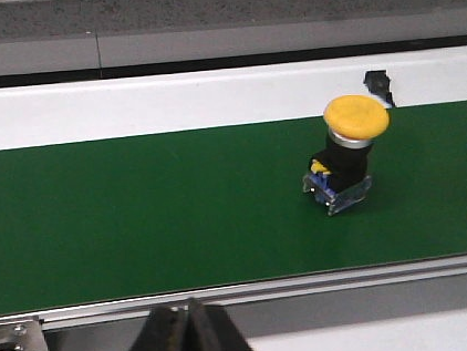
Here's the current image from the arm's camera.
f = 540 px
From the image, the width of the yellow button at pixel (355, 116) is estimated at 0.04 m.
The range from the camera to the yellow button at pixel (355, 116) is 0.33 m.
